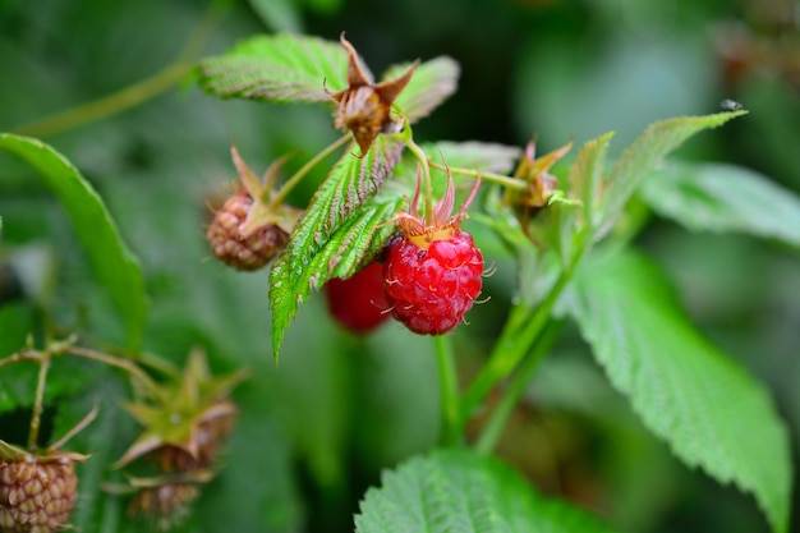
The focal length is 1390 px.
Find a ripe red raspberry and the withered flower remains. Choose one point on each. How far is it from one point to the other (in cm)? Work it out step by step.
Ripe red raspberry: at (432, 267), depth ≈ 22.7 cm
Withered flower remains: at (367, 101), depth ≈ 22.1 cm
Difference across the image ≈ 2.9 cm
Depth difference = 22.7 - 22.1 = 0.6 cm
Distance = sqrt(difference across the image^2 + depth difference^2) = sqrt(2.9^2 + 0.6^2) = 3.0 cm
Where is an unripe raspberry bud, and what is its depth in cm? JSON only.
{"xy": [242, 243], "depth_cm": 24.0}
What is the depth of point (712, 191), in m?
0.35
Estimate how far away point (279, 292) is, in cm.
22.2
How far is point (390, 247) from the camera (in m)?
0.23
